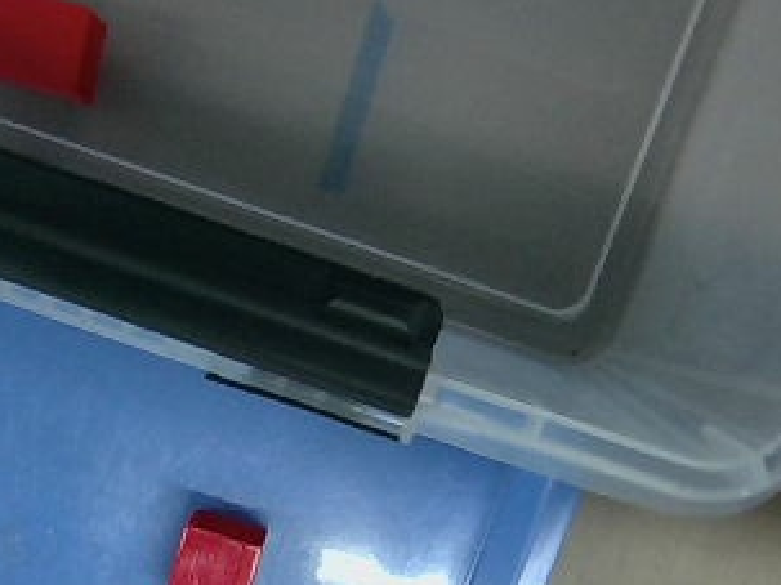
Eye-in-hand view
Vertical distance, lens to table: 0.476 metres
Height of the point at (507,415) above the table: 0.164 metres
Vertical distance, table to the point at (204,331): 0.170 metres
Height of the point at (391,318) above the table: 0.165 metres
